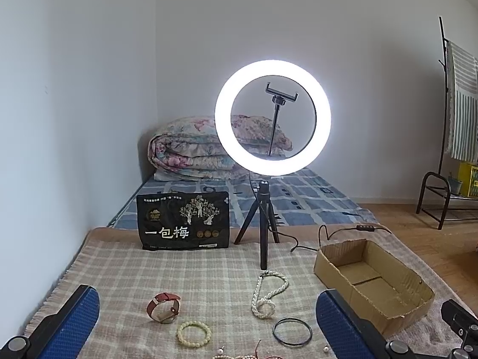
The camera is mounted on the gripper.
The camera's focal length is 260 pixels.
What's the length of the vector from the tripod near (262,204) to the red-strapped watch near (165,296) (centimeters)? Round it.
32cm

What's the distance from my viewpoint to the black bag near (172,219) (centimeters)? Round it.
66cm

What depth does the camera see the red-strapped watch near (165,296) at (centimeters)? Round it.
43cm

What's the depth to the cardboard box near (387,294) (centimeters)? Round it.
45cm

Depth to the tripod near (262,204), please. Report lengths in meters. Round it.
0.61m

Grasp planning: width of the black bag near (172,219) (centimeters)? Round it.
15cm

